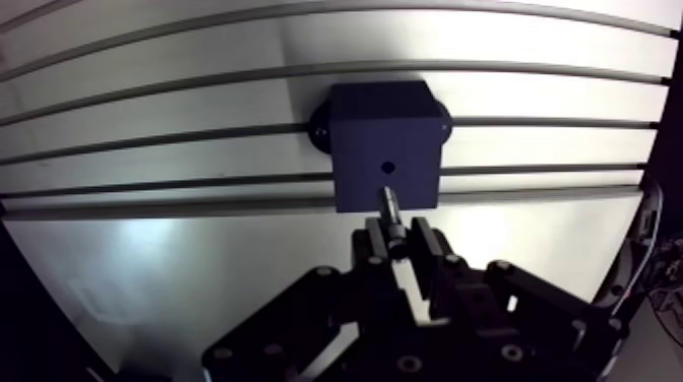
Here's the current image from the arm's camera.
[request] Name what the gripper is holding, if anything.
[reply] A small metallic cylindrical pin
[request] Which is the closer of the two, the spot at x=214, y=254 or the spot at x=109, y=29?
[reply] the spot at x=109, y=29
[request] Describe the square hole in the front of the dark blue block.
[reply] The hole in the front of the block is round, not square.
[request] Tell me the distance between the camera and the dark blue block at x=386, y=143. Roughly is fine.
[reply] 250 millimetres
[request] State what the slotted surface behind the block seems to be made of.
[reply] Metal, probably aluminium
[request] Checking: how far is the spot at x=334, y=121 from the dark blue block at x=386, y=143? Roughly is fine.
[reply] 37 millimetres
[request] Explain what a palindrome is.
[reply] A palindrome is a word or phrase that reads the same forwards and backwards.
